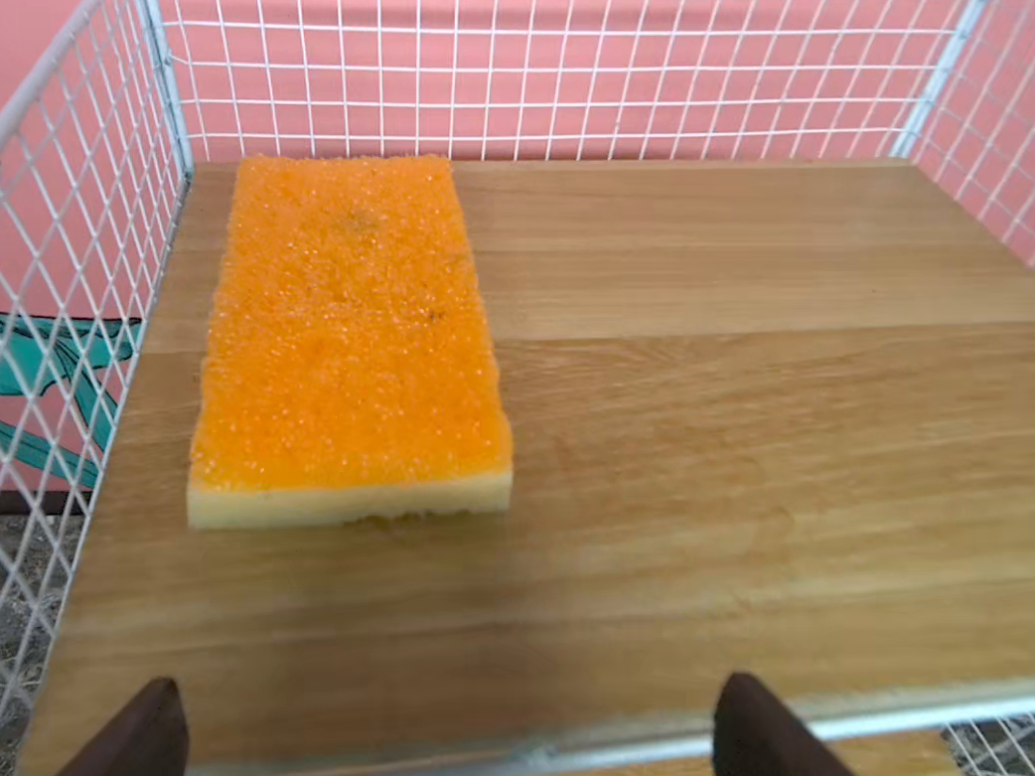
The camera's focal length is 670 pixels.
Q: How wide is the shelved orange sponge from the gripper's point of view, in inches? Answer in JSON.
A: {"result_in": 2.6}
